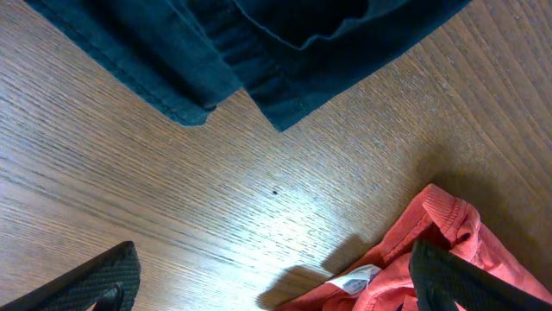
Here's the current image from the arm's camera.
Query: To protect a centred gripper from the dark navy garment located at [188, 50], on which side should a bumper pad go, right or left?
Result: left
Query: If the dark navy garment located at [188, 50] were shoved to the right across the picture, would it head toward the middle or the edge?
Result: the middle
